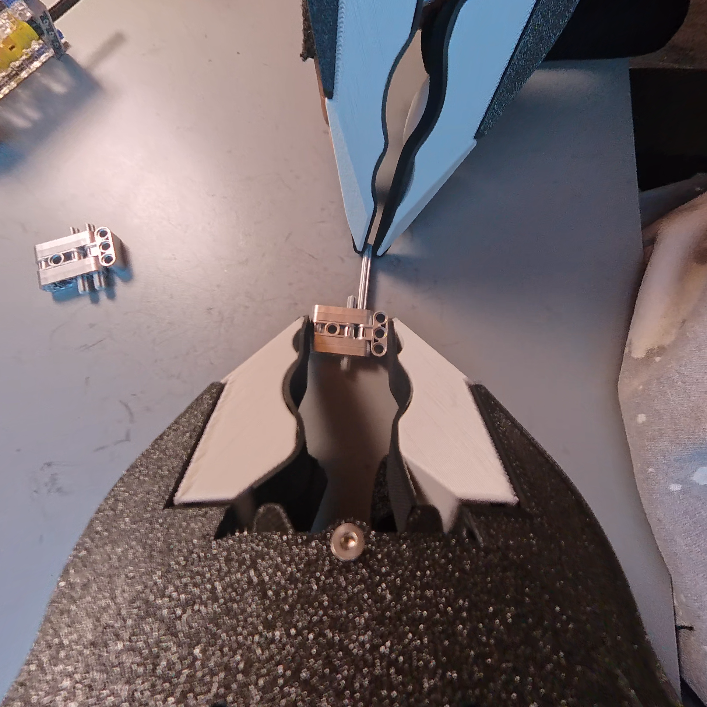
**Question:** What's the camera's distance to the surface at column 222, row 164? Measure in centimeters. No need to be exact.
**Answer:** 18

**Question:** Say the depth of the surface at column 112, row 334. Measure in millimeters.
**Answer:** 151

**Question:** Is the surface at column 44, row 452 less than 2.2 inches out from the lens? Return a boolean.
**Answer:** False

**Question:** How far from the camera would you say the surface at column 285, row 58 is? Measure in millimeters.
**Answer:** 198

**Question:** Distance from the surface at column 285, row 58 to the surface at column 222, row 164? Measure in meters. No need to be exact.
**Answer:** 0.09

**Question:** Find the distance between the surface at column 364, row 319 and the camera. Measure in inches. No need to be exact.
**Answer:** 6

